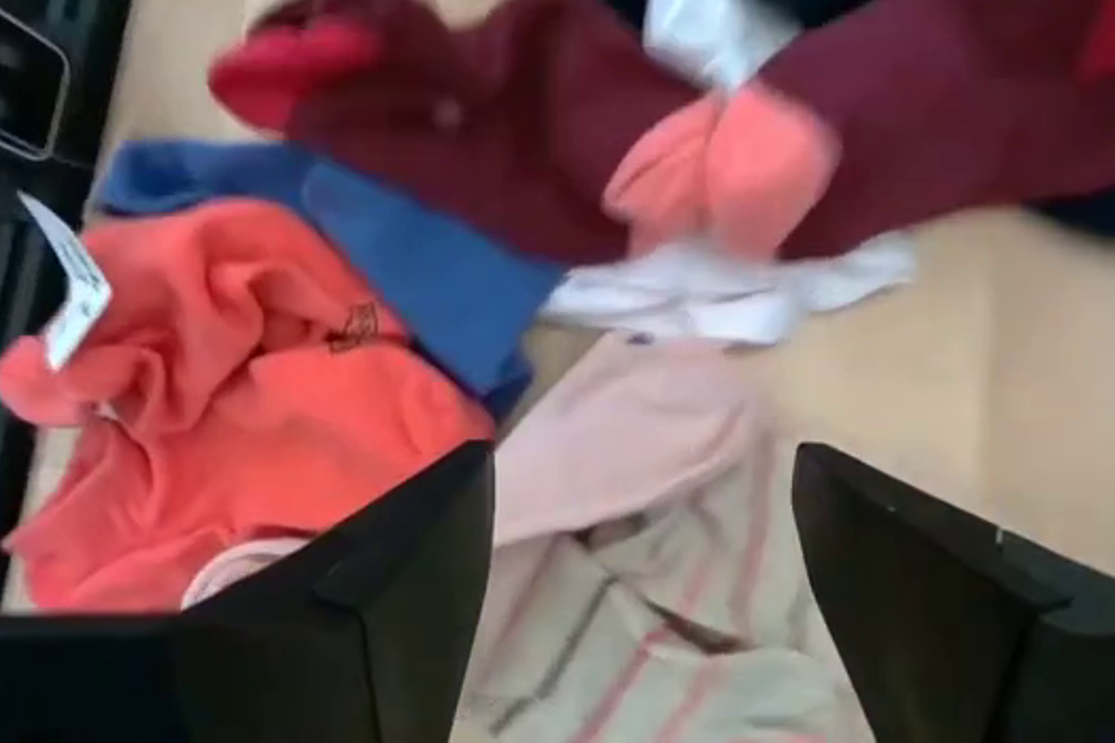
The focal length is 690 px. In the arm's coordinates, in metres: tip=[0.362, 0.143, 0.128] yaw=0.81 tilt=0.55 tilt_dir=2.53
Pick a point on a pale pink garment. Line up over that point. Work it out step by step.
Pale pink garment: at (621, 457)
Spot straight below the gripper: (652, 481)
Offset right in the image: about -0.009 m
Offset up in the image: about 0.008 m
Image right, in the arm's axes = (cos(yaw), sin(yaw)) = (cos(0.81), sin(0.81)) = (0.689, 0.724)
Image up, in the arm's axes = (-sin(yaw), cos(yaw)) = (-0.724, 0.689)
Move = offset right * image right + offset up * image up = -0.009 * (0.689, 0.724) + 0.008 * (-0.724, 0.689) = (-0.012, -0.001) m
Target = tip + move = (0.362, 0.143) + (-0.012, -0.001) = (0.350, 0.142) m
Distance to move = sqrt((-0.012)^2 + (-0.001)^2) = 0.012 m
Already lined up (within 0.02 m)? 0.012 < 0.02, so yes
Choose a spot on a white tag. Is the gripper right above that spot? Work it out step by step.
White tag: at (77, 306)
Spot straight below the gripper: (652, 481)
Offset right in the image: about -0.164 m
Offset up in the image: about 0.049 m
Image right, in the arm's axes = (cos(yaw), sin(yaw)) = (cos(0.81), sin(0.81)) = (0.689, 0.724)
Image up, in the arm's axes = (-sin(yaw), cos(yaw)) = (-0.724, 0.689)
Move = offset right * image right + offset up * image up = -0.164 * (0.689, 0.724) + 0.049 * (-0.724, 0.689) = (-0.148, -0.085) m
Target = tip + move = (0.362, 0.143) + (-0.148, -0.085) = (0.214, 0.058) m
Distance to move = sqrt((-0.148)^2 + (-0.085)^2) = 0.171 m
Lined up (within 0.02 m)? 0.171 >= 0.02, so no
